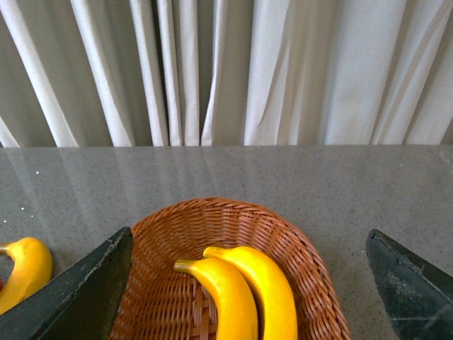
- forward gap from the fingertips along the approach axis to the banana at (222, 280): 11.7 cm.
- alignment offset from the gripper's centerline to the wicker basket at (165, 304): Left: 7.4 cm, then down: 20.8 cm.
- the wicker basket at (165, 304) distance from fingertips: 24.9 cm.
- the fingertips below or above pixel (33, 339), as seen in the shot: Above.
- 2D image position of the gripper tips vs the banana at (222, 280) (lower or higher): Higher.
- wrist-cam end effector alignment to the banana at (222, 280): Left: 1.2 cm, then down: 16.7 cm.
